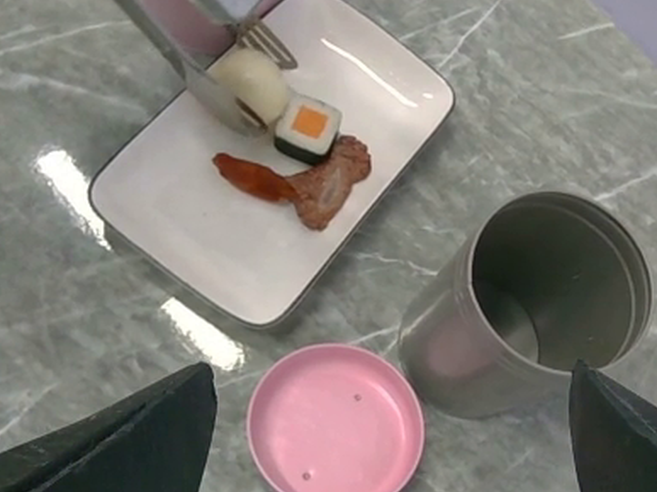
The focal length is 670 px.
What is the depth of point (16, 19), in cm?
48.1
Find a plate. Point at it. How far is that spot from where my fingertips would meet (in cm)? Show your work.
Where the fingertips would meet: at (387, 381), depth ~ 14.9 cm
Plate: at (336, 428), depth ~ 44.2 cm
Forward = object depth - fingertip depth = 44.2 - 14.9 = 29.3 cm
Right of the fingertips ~ -4.4 cm
Down from the fingertips ~ 6.8 cm
Straight-line distance = sqrt(forward**2 + right**2 + down**2) = sqrt(29.3**2 + (-4.4)**2 + 6.8**2) = 30.4 cm
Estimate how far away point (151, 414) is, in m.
0.114
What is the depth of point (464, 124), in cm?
54.8
